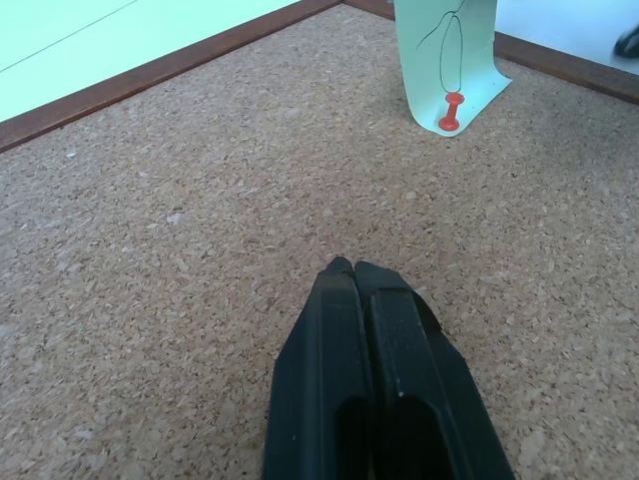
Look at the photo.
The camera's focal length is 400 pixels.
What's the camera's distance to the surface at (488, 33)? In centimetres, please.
15.5 centimetres

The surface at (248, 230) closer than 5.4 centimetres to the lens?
No

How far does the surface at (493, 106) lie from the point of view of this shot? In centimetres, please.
15.6 centimetres

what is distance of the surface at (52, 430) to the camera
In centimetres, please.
8.5 centimetres

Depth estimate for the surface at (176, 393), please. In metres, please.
0.089 metres

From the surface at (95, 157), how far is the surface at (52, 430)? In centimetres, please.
9.7 centimetres

